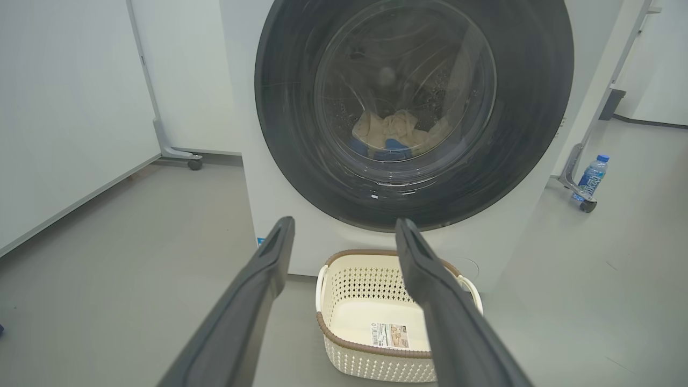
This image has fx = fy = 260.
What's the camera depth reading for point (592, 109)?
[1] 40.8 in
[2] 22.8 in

1

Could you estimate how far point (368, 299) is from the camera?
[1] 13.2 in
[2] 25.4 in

2

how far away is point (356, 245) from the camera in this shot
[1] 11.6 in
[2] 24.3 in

2

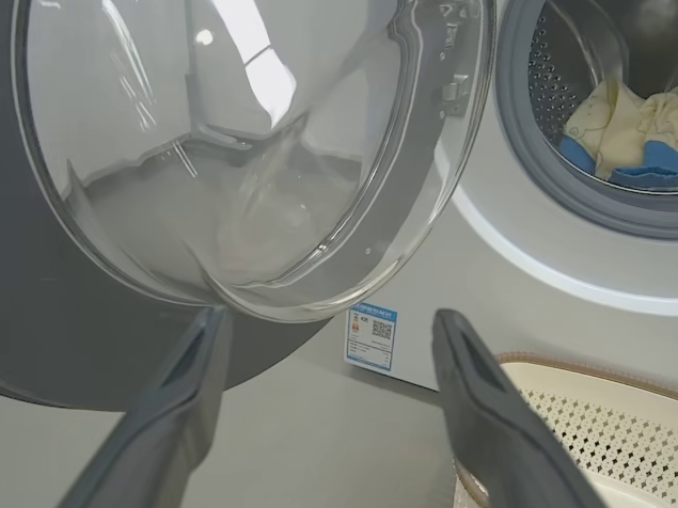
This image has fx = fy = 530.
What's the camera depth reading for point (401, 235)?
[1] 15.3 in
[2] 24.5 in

1

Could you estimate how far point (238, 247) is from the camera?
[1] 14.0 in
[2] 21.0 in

1

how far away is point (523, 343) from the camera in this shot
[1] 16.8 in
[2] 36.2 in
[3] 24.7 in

3

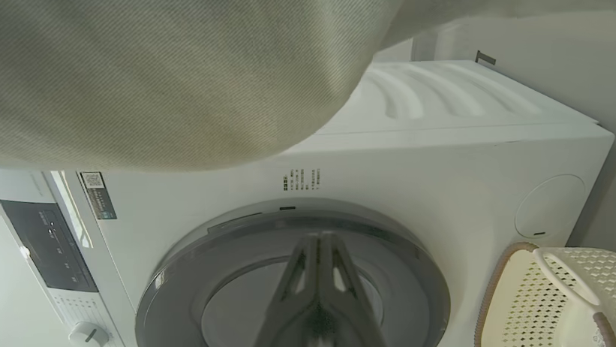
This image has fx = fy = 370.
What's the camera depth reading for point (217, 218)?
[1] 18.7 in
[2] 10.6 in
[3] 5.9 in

1

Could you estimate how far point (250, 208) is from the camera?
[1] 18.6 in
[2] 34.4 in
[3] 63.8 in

1

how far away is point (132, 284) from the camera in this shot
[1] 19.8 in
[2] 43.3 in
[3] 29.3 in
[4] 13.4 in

1

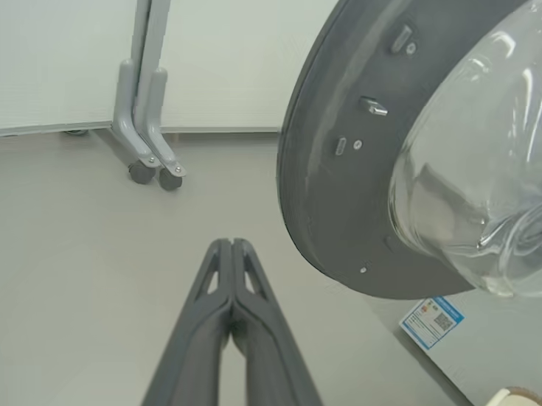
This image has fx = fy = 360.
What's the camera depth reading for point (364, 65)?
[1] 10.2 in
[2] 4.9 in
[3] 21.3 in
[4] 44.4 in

1

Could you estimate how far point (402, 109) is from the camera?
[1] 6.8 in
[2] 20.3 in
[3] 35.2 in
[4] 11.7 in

4

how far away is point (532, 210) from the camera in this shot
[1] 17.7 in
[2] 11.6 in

2

